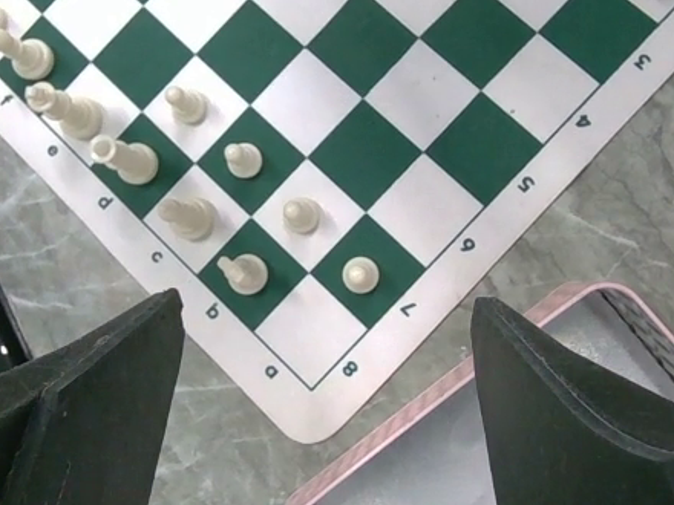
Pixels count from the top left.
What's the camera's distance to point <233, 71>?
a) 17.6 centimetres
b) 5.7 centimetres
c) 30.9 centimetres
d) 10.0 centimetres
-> c) 30.9 centimetres
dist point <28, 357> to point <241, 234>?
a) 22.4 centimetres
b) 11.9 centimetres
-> b) 11.9 centimetres
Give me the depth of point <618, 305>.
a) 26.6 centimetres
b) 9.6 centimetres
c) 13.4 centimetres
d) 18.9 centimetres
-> a) 26.6 centimetres
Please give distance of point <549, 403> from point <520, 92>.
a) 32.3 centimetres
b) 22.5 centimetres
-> b) 22.5 centimetres
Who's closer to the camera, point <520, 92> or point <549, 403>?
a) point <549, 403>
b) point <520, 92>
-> a) point <549, 403>
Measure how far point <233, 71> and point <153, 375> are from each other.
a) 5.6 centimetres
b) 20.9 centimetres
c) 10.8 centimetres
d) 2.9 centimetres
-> b) 20.9 centimetres
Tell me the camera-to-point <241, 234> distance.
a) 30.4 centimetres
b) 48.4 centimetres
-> a) 30.4 centimetres
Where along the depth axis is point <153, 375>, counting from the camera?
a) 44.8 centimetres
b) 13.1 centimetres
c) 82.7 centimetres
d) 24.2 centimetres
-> b) 13.1 centimetres
